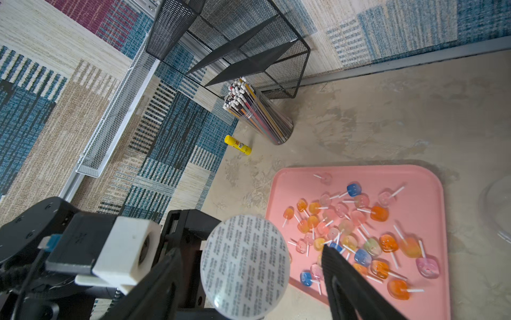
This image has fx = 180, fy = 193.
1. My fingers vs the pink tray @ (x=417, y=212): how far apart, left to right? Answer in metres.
0.235 metres right
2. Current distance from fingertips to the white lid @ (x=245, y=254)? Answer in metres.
0.006 metres
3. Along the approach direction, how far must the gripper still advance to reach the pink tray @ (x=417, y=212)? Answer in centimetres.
13.7 centimetres
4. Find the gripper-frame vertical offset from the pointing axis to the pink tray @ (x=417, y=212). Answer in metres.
0.092 metres down
